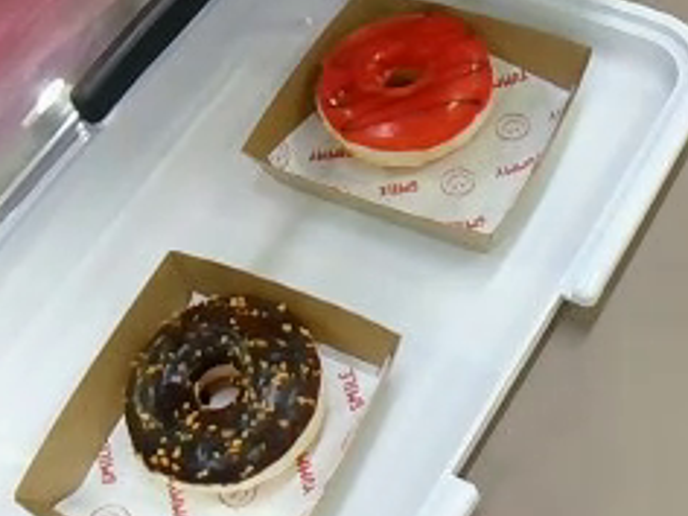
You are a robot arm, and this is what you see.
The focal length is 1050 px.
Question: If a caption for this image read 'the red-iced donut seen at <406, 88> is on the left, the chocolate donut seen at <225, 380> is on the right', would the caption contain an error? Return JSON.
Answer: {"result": "yes"}

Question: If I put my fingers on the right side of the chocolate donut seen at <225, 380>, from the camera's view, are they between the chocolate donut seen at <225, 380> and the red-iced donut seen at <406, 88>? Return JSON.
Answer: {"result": "yes"}

